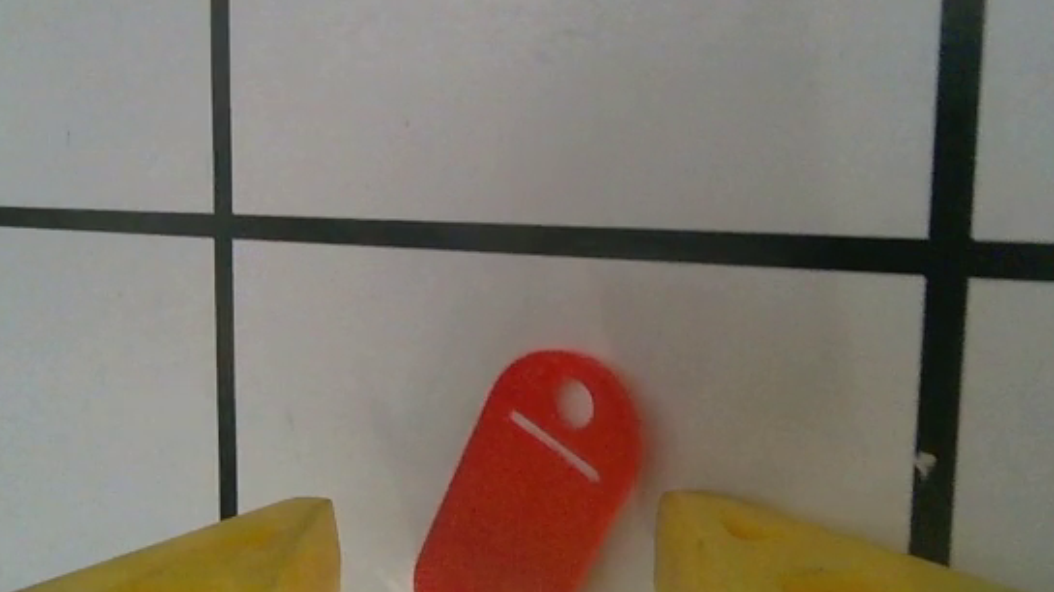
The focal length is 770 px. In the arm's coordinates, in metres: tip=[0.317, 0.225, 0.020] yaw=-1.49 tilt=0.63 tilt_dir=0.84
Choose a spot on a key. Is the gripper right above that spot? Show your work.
Key: at (528, 515)
Where the gripper would land: (521, 513)
Offset right in the picture ≈ 0.001 m
Offset up in the picture ≈ 0.000 m
Picture right, in the arm's axes = (cos(yaw), sin(yaw)) = (cos(-1.49), sin(-1.49)) = (0.081, -0.997)
Picture up, in the arm's axes = (-sin(yaw), cos(yaw)) = (0.997, 0.081)
Move = offset right · picture right + offset up · picture up = 0.001 · (0.081, -0.997) + 0.000 · (0.997, 0.081) = (0.000, -0.001) m
Goal = tip + move = (0.317, 0.225) + (0.000, -0.001) = (0.317, 0.224) m
Distance to move = √(0.000² + (-0.001)²) = 0.001 m
Lined up (within 0.02 m)? 0.001 < 0.02, so yes
